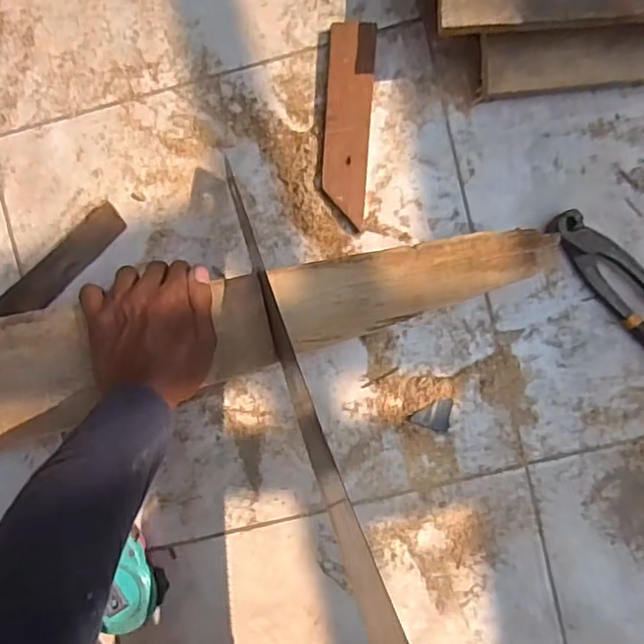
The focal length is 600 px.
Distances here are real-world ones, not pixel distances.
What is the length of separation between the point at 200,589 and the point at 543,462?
33.3 cm

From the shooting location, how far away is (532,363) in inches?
22.27

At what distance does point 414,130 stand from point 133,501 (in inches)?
15.62

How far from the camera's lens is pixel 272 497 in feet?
1.766

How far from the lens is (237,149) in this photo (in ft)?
1.807

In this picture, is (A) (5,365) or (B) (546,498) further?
(B) (546,498)

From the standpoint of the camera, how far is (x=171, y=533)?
0.526m

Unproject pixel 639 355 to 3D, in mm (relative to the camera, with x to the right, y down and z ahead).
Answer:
(274, 33, 573)

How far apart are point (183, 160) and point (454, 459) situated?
1.190ft

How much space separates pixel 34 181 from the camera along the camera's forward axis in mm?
534

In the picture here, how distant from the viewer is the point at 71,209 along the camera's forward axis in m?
0.536

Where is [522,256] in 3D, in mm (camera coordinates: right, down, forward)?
(153, -48, 510)

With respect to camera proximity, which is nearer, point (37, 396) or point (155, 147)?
point (37, 396)

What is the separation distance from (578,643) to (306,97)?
21.67 inches

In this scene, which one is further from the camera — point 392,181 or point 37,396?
point 392,181

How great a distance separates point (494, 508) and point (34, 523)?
0.407m

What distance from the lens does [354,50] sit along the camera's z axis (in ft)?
1.815

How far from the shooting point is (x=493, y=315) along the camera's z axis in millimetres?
565

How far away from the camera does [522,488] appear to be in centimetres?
55.9

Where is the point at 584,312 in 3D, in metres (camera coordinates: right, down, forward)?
(0.226, -0.004, 0.572)

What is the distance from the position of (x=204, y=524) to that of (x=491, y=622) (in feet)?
0.908
